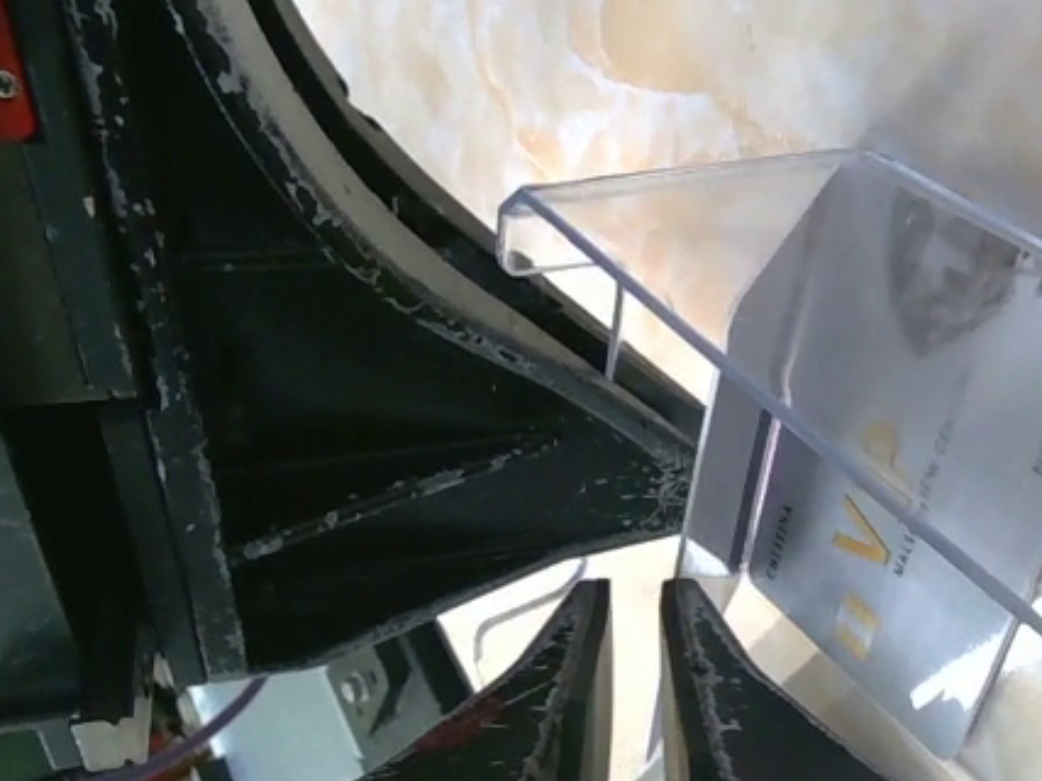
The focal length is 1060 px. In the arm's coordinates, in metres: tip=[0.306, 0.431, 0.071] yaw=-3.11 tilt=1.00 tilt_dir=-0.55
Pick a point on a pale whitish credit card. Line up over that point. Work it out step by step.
Pale whitish credit card: at (950, 352)
Going straight down, the gripper lands at: (895, 499)
Gap right in the image ≈ 0.009 m
Gap up in the image ≈ 0.029 m
Image right, in the arm's axes = (cos(yaw), sin(yaw)) = (cos(-3.11), sin(-3.11)) = (-1.000, -0.032)
Image up, in the arm's axes = (-sin(yaw), cos(yaw)) = (0.032, -1.000)
Move = gap right · image right + gap up · image up = 0.009 · (-1.000, -0.032) + 0.029 · (0.032, -1.000) = (-0.008, -0.029) m
Goal = tip + move = (0.306, 0.431) + (-0.008, -0.029) = (0.298, 0.402) m
Length of the move = √((-0.008)² + (-0.029)²) = 0.030 m
Lined up already (within 0.02 m)? 0.030 ≥ 0.02, so no
